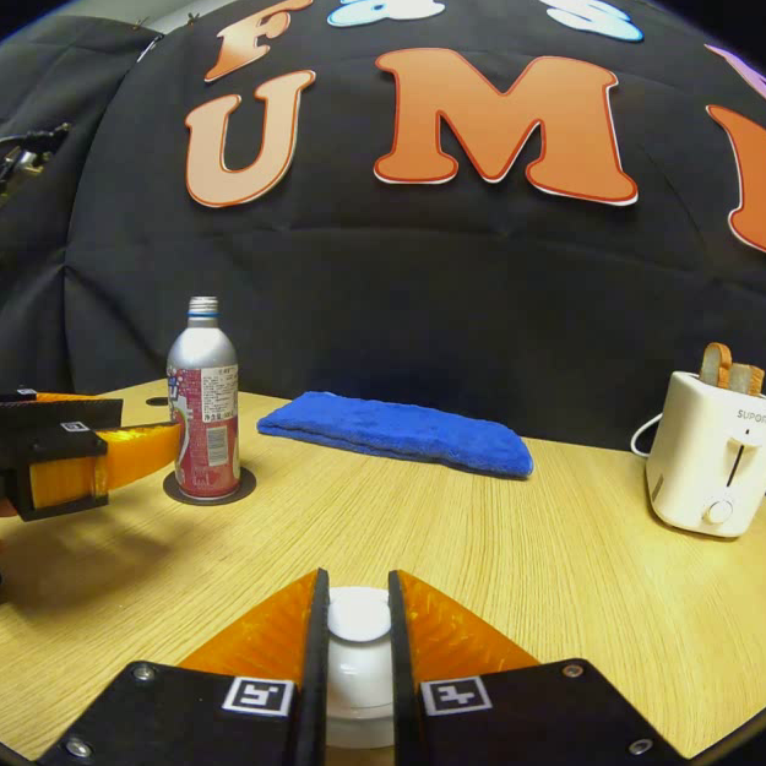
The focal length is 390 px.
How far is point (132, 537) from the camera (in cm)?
26.8
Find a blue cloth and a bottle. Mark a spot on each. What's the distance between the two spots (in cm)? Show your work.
Blue cloth: pixel (397, 433), depth ≈ 49.7 cm
Bottle: pixel (204, 401), depth ≈ 32.3 cm
Difference across the image ≈ 19.1 cm
Depth difference = 49.7 − 32.3 = 17.4 cm
Total distance = √(difference across the image² + depth difference²) = √(19.1² + 17.4²) = 25.8 cm
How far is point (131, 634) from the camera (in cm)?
17.1
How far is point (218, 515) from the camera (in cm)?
32.2
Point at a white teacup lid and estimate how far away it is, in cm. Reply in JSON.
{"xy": [359, 619], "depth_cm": 11.5}
